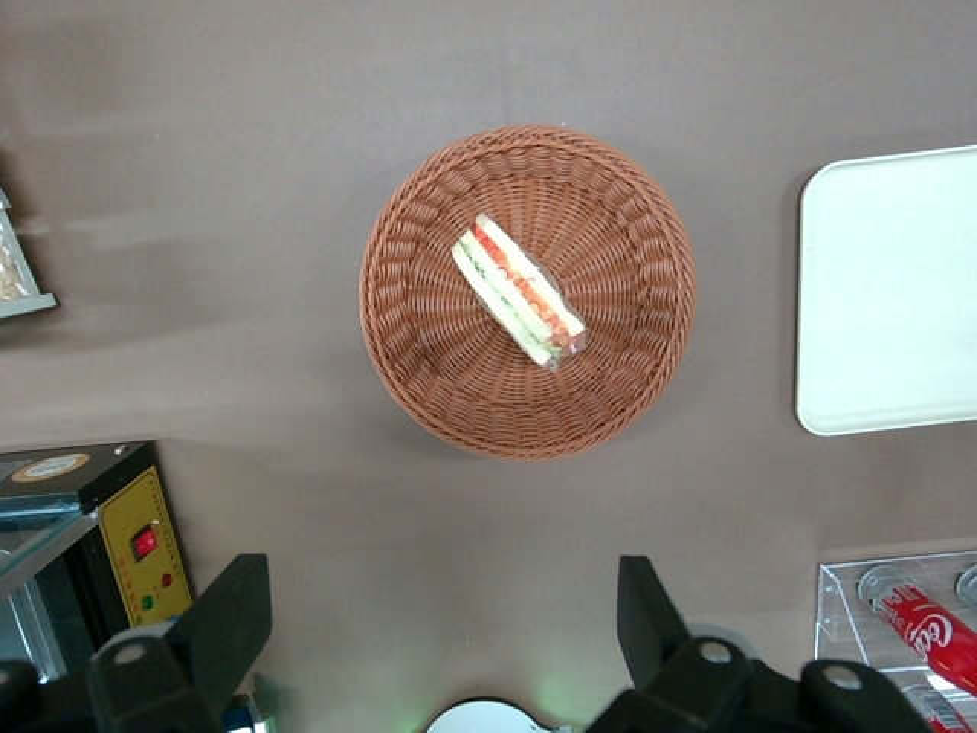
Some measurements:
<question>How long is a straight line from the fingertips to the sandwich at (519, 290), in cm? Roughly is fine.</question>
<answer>34 cm</answer>
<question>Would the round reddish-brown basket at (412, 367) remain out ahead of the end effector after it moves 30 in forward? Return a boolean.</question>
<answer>False</answer>
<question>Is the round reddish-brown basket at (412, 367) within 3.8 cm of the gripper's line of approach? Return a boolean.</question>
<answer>False</answer>
